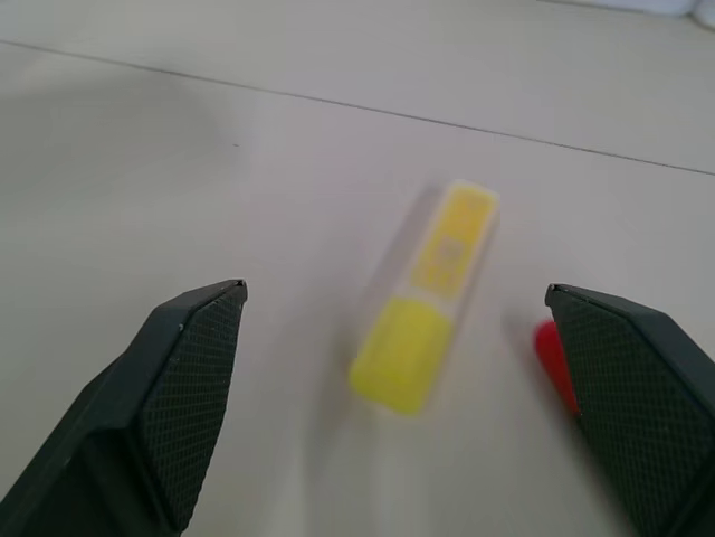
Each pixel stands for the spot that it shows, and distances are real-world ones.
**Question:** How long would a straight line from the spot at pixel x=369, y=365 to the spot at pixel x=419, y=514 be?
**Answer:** About 43mm.

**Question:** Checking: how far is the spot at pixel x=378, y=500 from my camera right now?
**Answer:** Somewhere near 117mm.

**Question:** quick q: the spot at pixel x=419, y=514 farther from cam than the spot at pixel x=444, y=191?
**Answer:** no

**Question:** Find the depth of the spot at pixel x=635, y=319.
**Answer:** It's roughly 72mm from the lens.

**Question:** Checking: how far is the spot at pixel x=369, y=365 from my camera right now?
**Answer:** The camera is 139mm from the spot at pixel x=369, y=365.

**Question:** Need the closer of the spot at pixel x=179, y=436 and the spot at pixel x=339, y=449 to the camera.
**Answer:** The spot at pixel x=179, y=436 is nearer.

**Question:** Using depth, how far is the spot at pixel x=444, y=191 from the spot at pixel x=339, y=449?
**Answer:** Best guess: 126mm.

